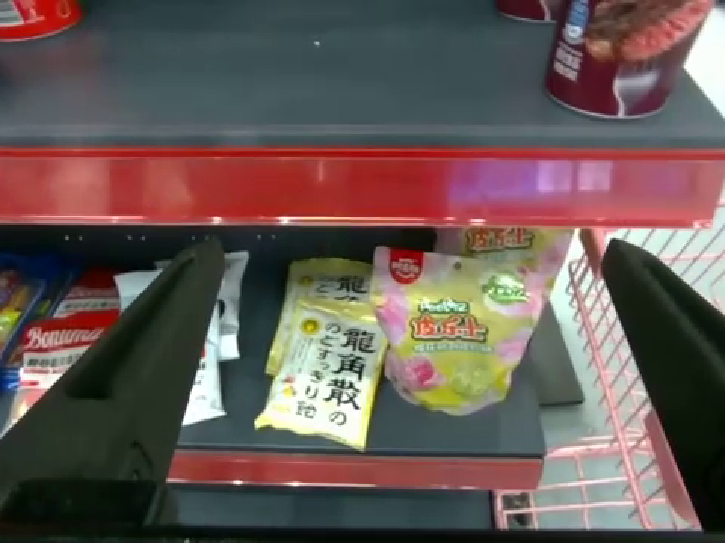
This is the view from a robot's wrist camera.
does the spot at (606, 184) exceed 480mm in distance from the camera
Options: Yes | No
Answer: No
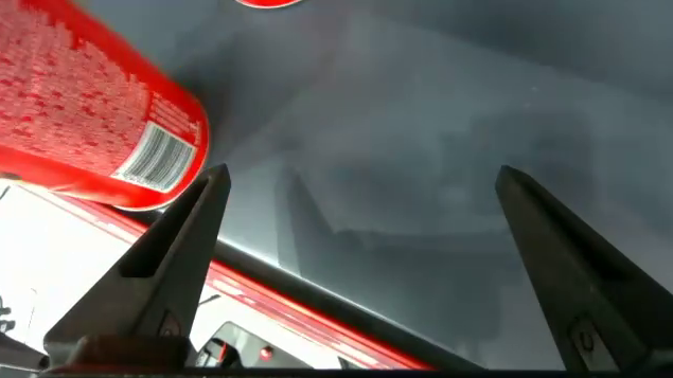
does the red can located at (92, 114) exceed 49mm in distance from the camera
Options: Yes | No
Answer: Yes
